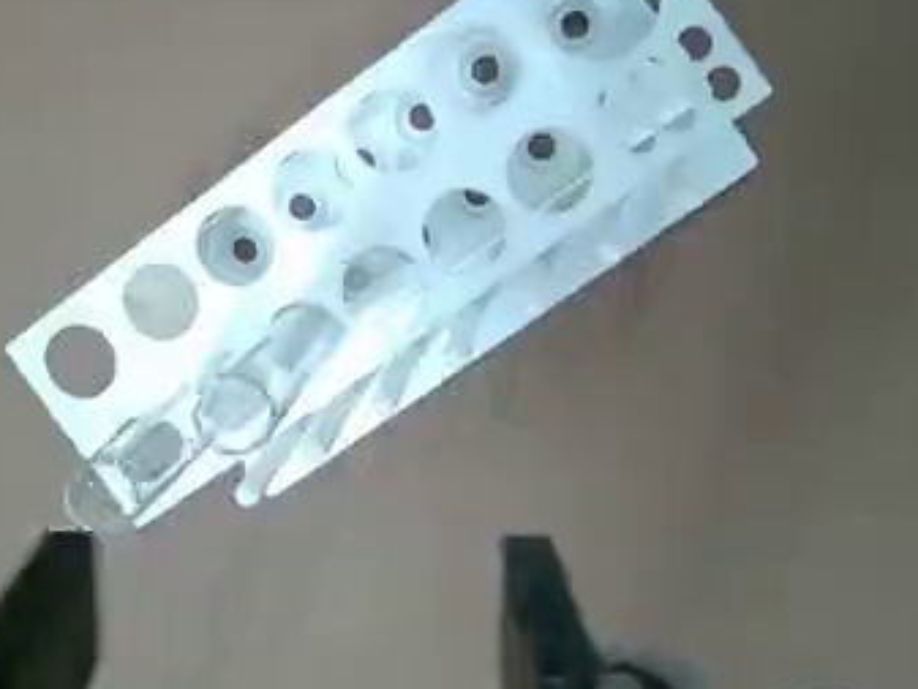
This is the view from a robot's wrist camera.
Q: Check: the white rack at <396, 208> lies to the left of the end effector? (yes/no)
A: No.
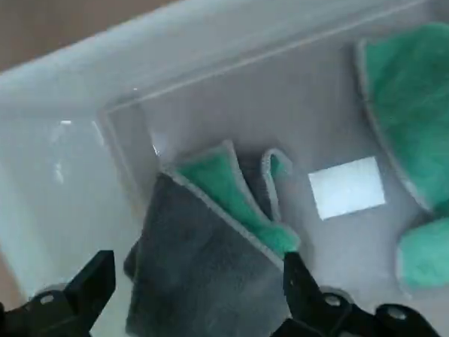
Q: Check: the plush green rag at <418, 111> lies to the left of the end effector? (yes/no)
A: No.
